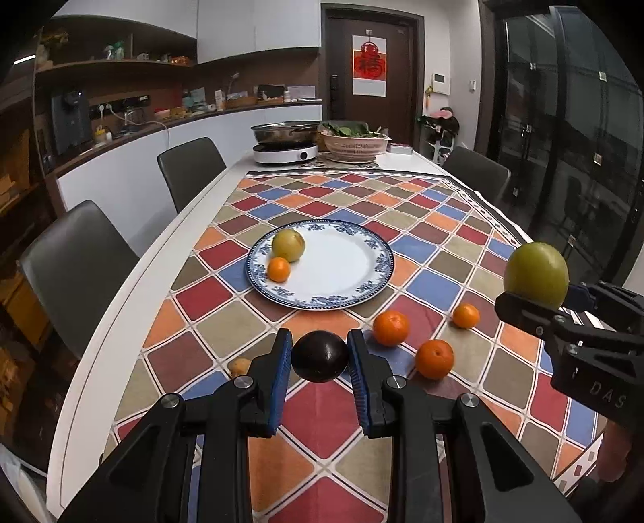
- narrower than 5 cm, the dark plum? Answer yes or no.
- yes
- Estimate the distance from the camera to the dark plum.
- 9.9 cm
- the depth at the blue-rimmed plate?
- 30.6 cm
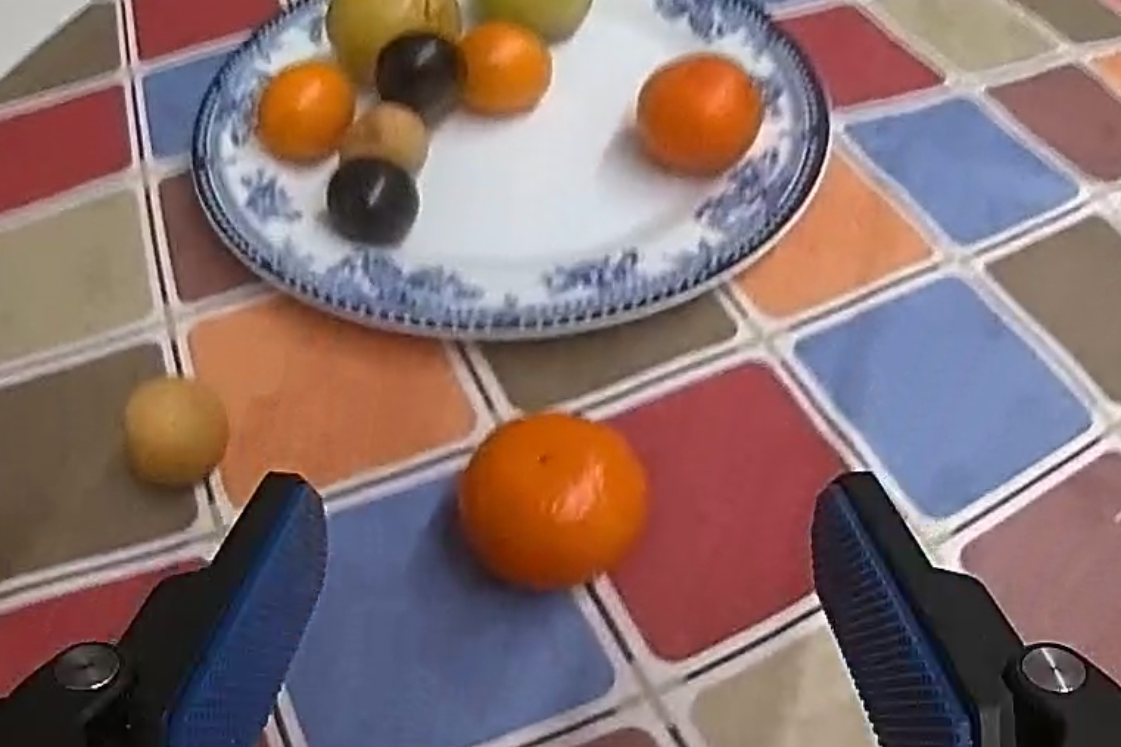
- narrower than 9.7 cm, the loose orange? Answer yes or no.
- yes
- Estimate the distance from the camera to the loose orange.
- 17.7 cm
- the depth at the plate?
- 24.1 cm
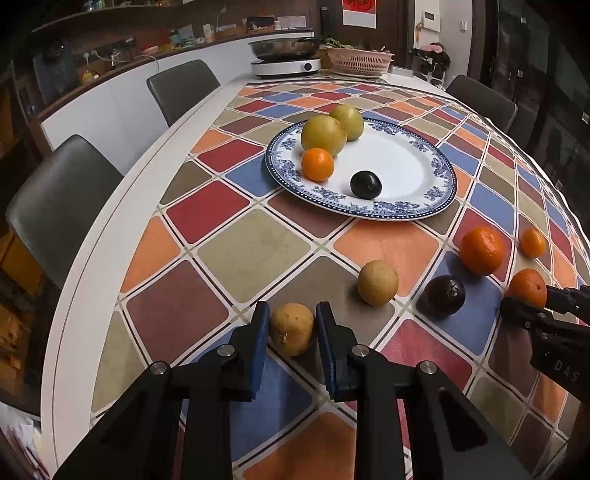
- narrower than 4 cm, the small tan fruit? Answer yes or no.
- yes
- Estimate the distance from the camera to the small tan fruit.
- 10.5 cm
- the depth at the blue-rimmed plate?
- 21.3 cm
